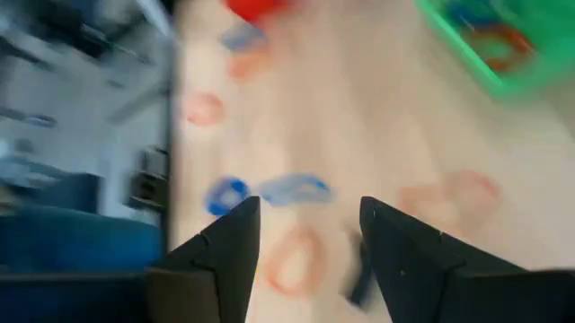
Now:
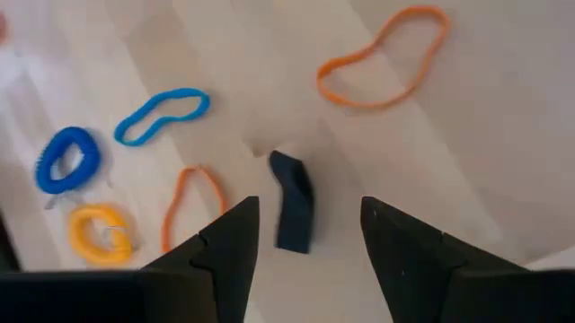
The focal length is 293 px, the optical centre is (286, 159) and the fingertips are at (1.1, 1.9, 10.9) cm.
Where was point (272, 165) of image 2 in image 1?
[353, 241]
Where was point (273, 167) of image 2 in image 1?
[353, 242]
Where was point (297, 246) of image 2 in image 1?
[355, 298]
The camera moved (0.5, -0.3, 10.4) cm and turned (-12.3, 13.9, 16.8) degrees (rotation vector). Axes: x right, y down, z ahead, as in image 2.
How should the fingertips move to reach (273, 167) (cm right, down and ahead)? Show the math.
In image 1: (353, 242)
Lens distortion: small, but the shift is too small to rely on once the turn is undone
Estimated depth ≈ 16.5 cm
Right of the camera = (x − centre x) × depth / focal length = (273 − 286) × 16.5 / 293 = -0.7 cm
Down from the camera = (y − centre y) × depth / focal length = (167 − 159) × 16.5 / 293 = 0.5 cm
Offset = (right, down, depth) − fingertips = (-0.7, 0.5, 16.5) − (1.1, 1.9, 10.9) = (-1.8, -1.4, 5.6) cm
Between the fingers? no
